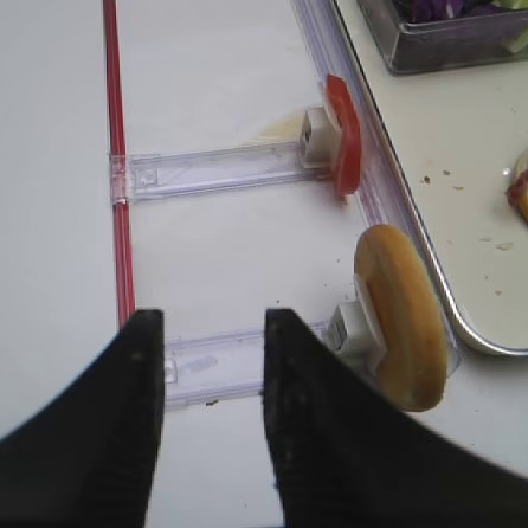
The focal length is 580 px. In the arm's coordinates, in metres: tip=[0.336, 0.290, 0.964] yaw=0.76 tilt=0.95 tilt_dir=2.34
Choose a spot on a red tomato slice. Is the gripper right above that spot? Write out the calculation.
Red tomato slice: pixel (347, 172)
Going straight down, the gripper lands at: (217, 498)
Offset right in the image ~ 0.083 m
Offset up in the image ~ 0.175 m
Image right, in the arm's axes = (cos(yaw), sin(yaw)) = (cos(0.76), sin(0.76)) = (0.725, 0.689)
Image up, in the arm's axes = (-sin(yaw), cos(yaw)) = (-0.689, 0.725)
Move = offset right * image right + offset up * image up = 0.083 * (0.725, 0.689) + 0.175 * (-0.689, 0.725) = (-0.060, 0.184) m
New position = tip + move = (0.336, 0.290) + (-0.060, 0.184) = (0.276, 0.474) m
Length of the move = sqrt((-0.060)**2 + 0.184**2) = 0.194 m
Lined up (within 0.02 m)? 0.194 >= 0.02, so no
